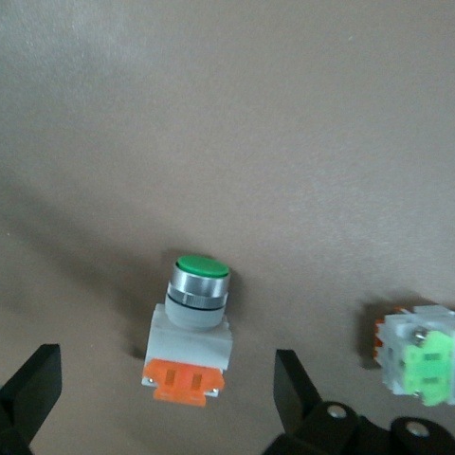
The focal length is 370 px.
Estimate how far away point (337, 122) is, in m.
0.167
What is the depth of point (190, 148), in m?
0.169
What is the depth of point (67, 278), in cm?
18.1
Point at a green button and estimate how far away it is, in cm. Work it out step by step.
Pixel: (200, 265)
Endpoints: (178, 261), (229, 272)
Size in pixels = sqrt((229 - 178)^2 + (272 - 261)^2) = 52 px
Real size: about 2.3 cm
Depth = focal length * real size / size in pixels = 370 * 2.3 / 52 = 16.4 cm
